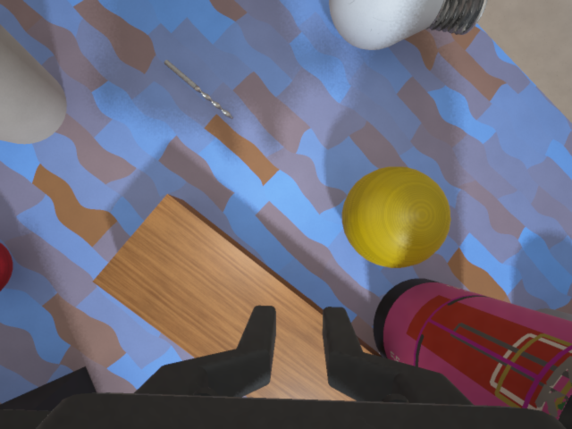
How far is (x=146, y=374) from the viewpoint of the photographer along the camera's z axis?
0.560 ft

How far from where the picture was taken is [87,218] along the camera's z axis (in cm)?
17.1

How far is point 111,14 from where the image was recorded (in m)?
0.178

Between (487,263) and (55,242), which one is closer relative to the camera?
(55,242)

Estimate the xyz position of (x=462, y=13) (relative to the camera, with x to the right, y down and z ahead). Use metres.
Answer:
(0.102, -0.116, 0.166)

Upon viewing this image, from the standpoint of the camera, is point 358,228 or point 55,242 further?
point 55,242

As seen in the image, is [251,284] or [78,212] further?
[78,212]

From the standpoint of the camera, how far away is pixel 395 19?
0.503ft

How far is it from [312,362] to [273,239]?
73mm

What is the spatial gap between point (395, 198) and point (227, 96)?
12.2 centimetres

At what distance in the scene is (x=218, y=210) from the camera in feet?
0.590

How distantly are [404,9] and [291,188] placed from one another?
0.113 m

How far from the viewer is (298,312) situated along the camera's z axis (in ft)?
0.490

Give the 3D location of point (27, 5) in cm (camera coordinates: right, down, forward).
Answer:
(-15.5, -12.5, 17.2)

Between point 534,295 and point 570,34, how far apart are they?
1.340 metres

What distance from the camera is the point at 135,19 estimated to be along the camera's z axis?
7.06 inches

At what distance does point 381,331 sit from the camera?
176 mm
